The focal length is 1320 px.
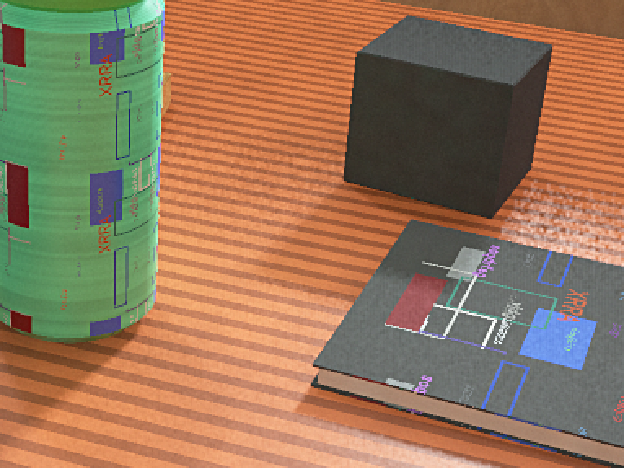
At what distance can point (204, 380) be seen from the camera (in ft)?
1.497

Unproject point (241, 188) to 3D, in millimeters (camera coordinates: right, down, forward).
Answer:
(-32, -21, 598)

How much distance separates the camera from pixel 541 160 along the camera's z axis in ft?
2.144

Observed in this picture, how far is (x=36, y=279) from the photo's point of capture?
45.2 cm

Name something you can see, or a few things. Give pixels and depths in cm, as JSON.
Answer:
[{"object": "box", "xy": [445, 114], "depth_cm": 57.8}, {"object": "book", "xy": [623, 372], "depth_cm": 46.7}, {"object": "jar", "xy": [69, 126], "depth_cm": 42.6}]

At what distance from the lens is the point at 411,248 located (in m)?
0.538

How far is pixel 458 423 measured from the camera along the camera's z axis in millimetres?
445

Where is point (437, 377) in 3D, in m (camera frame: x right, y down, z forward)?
(0.043, 0.049, 0.454)

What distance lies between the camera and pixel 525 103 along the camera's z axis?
23.24 inches

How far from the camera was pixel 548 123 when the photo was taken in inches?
27.51

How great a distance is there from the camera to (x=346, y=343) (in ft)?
1.537
